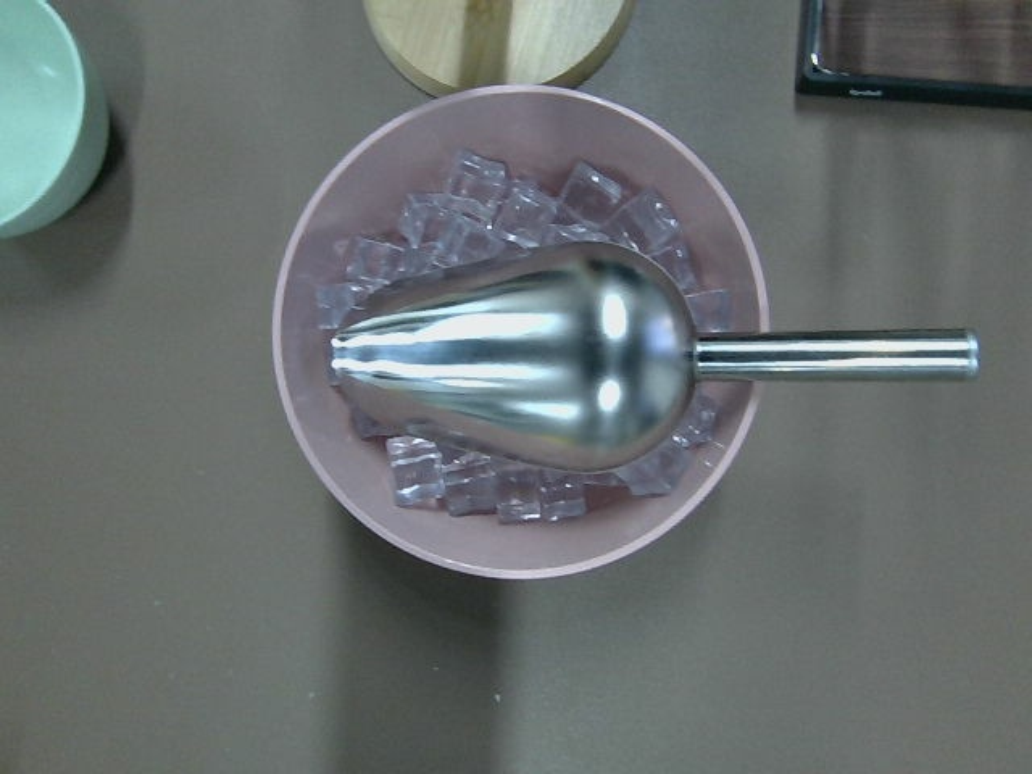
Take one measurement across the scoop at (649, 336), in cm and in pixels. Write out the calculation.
True span ≈ 7.2 cm
Edge pixels: (630, 251), (671, 431)
Span in pixels = √((671 − 630)² + (431 − 251)²) = 185 px
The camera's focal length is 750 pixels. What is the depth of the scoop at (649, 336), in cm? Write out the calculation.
Depth = focal length × true span / span in pixels = 750 × 7.2 / 185 = 29.2 cm
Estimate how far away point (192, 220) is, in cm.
41.2
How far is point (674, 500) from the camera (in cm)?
30.0
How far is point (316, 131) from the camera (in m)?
0.410
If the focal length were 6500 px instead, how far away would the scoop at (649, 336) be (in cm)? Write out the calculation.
Depth = focal length × true span / span in pixels = 6500 × 7.2 / 185 = 253.0 cm
